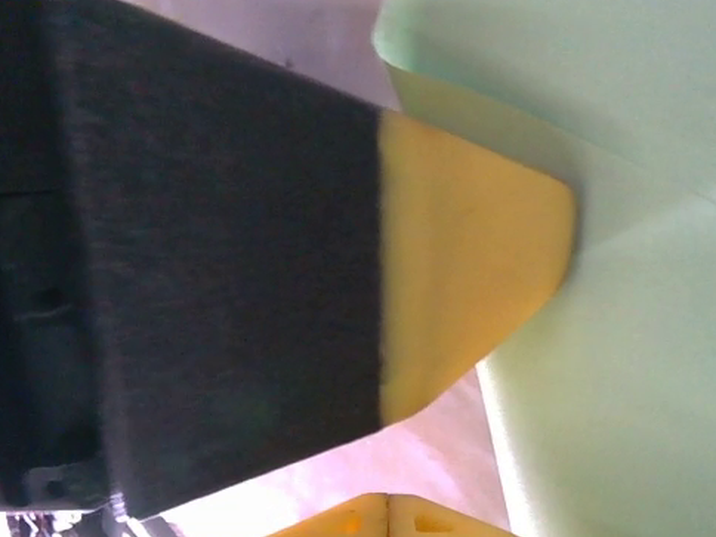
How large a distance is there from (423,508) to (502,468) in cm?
3.1

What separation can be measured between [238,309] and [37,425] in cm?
3.2

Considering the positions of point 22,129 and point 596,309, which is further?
point 596,309

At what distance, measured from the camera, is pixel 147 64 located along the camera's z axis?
54 millimetres

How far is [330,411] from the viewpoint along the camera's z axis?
6.5 cm

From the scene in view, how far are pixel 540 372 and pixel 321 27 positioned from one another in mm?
76

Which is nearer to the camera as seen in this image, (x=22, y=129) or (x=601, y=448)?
(x=22, y=129)

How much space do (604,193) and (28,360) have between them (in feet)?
0.258

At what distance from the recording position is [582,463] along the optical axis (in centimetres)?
9.5

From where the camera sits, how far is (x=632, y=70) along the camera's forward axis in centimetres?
7.8

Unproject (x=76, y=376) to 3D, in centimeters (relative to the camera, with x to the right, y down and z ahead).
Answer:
(-3.3, 1.3, 6.9)

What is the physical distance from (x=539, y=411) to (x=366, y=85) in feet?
0.219

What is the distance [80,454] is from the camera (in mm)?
72

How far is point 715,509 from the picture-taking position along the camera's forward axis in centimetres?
8.1

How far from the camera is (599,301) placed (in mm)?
87

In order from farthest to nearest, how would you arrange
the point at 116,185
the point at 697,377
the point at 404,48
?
the point at 404,48
the point at 697,377
the point at 116,185

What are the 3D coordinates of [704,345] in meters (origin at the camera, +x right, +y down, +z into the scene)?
(0.048, 0.011, 0.078)

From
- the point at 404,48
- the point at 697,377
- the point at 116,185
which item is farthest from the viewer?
the point at 404,48

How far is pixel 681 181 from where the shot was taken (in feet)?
0.250

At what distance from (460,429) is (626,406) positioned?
0.111ft

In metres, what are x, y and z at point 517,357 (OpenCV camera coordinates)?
(0.028, 0.015, 0.099)

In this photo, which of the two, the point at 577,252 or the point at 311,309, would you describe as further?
the point at 577,252

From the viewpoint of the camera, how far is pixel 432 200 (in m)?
0.061
